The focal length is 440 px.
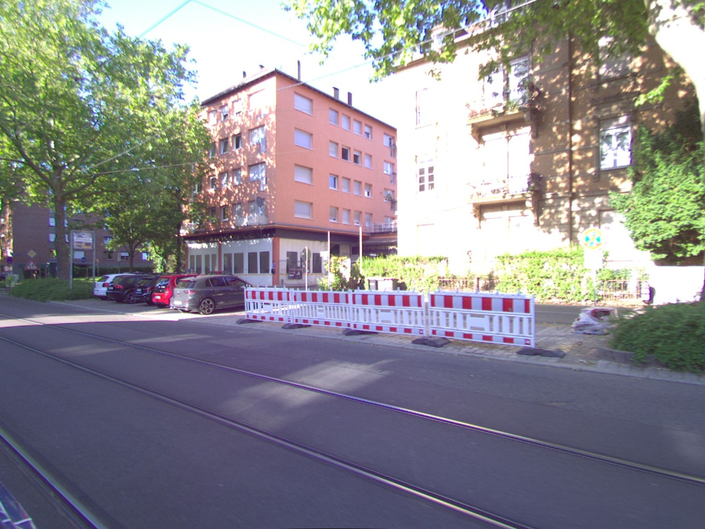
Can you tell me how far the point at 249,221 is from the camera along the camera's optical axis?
3326cm

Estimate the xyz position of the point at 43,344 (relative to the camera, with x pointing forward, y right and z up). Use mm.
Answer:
(9008, -6503, -1644)

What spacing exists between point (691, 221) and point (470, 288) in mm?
8121

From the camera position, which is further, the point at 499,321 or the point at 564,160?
the point at 564,160

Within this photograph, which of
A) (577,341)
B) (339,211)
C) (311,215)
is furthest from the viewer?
(339,211)

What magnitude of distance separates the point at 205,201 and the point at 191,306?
21344mm

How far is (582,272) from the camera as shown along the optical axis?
54.5ft

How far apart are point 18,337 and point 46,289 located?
18380 mm

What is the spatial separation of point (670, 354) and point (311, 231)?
30.6 meters

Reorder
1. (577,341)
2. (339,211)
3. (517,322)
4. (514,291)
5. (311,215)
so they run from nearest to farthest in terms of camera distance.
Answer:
(577,341) < (517,322) < (514,291) < (311,215) < (339,211)

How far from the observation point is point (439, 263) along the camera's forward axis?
20.7 metres

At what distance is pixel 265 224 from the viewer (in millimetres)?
33213

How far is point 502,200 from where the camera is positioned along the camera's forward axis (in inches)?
845

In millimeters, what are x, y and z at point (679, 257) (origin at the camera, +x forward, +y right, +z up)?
(15712, 11325, 227)

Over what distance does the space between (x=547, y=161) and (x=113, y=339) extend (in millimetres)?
19041

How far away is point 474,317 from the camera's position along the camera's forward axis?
13.8 metres

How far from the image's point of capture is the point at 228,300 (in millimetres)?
17267

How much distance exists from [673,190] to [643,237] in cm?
213

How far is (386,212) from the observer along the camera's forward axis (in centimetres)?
4565

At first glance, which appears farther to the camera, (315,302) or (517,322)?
(517,322)

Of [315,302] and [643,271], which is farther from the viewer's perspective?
[643,271]

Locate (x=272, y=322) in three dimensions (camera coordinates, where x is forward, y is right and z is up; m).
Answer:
(13.63, -2.49, -1.75)

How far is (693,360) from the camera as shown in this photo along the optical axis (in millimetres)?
6716
